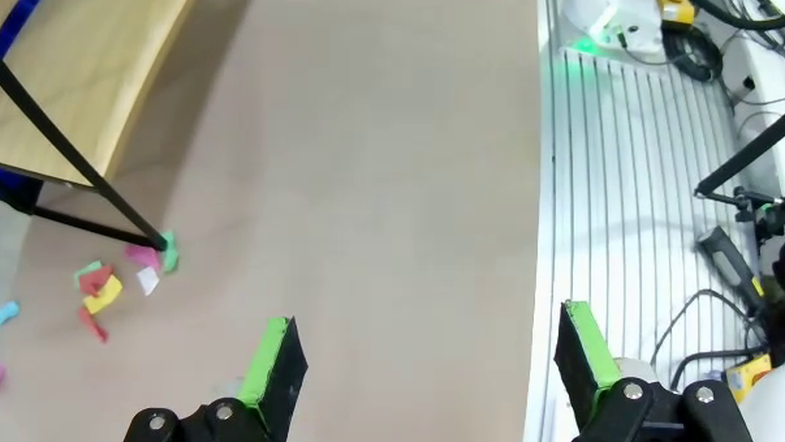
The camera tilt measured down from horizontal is 69°.
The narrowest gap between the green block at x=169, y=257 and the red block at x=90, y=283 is 5.9 cm.
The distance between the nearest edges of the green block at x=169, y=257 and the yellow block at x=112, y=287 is 5.0 cm.
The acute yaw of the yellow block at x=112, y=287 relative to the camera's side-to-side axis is 44°.
